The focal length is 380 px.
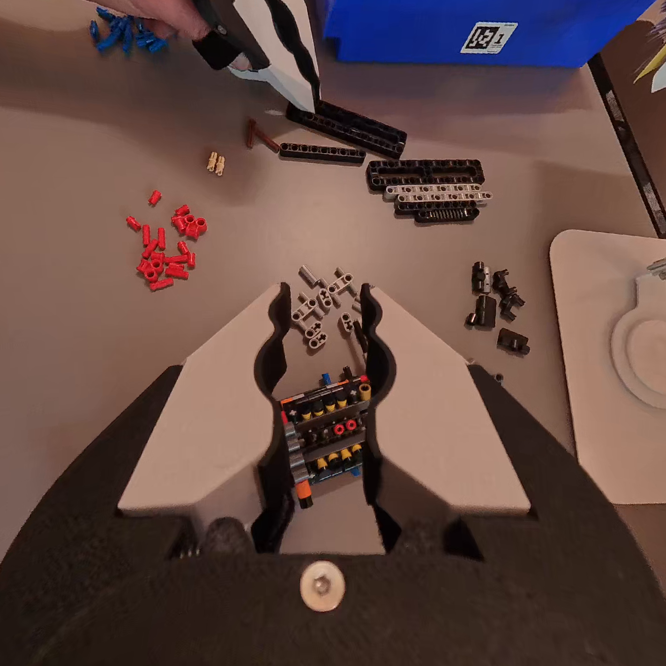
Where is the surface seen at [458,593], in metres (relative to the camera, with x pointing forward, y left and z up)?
(0.050, -0.016, -0.034)

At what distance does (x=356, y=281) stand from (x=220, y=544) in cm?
25.1

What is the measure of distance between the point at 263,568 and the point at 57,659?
0.02 m

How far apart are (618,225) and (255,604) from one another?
0.44 m

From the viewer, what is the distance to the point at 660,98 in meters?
0.41

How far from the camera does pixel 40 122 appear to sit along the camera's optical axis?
0.901ft

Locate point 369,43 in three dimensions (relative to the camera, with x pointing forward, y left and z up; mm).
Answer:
(322, -31, 250)

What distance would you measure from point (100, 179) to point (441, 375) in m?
0.30

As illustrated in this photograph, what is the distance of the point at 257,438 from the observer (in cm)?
7.4

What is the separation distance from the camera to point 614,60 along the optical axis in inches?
16.03

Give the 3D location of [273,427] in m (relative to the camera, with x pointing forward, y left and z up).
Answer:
(0.077, 0.012, -0.019)

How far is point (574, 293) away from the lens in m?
0.33

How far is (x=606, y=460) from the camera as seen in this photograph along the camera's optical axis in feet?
0.97

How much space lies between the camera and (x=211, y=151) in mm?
296

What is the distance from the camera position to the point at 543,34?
13.45 inches

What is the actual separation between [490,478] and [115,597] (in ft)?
0.20

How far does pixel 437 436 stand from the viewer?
0.08 m
